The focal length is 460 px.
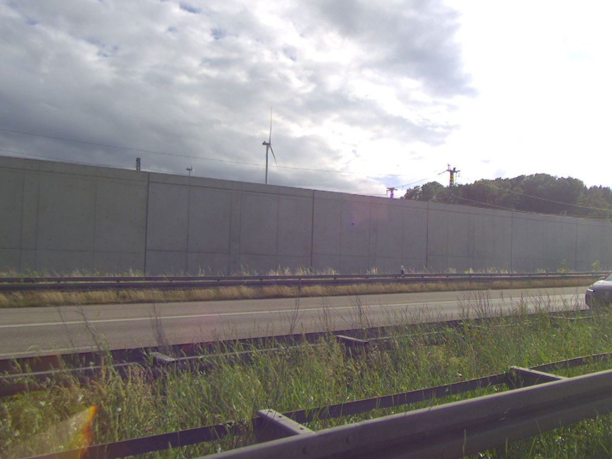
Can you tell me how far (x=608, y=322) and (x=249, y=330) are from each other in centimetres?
636

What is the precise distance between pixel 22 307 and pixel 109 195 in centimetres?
1000

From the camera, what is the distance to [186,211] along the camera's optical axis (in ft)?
81.0

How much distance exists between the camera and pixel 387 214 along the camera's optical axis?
32.2 metres

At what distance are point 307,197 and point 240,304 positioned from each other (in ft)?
47.1

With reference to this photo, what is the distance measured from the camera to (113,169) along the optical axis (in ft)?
75.0

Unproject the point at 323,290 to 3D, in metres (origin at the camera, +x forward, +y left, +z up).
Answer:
(21.34, -0.83, -2.76)

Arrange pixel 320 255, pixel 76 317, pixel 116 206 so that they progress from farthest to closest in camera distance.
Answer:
pixel 320 255, pixel 116 206, pixel 76 317

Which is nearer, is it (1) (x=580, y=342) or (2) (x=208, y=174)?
(1) (x=580, y=342)

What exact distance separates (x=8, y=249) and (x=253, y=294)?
1114cm

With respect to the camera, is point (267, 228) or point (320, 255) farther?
point (320, 255)

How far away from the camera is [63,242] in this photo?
21574 mm

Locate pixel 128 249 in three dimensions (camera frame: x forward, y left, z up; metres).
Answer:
(23.08, 8.90, -1.00)

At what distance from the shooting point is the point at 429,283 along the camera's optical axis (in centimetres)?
2577

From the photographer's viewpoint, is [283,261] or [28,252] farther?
[283,261]

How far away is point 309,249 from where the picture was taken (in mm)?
28693

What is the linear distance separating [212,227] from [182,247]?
1.98 metres

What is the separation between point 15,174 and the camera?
2072 centimetres

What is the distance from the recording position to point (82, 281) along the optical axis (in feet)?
54.1

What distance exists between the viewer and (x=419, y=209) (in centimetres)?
3374

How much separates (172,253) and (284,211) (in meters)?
7.13

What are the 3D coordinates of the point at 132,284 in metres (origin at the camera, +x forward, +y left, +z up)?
(17.33, 6.57, -2.01)

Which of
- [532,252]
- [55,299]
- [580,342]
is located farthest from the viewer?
[532,252]
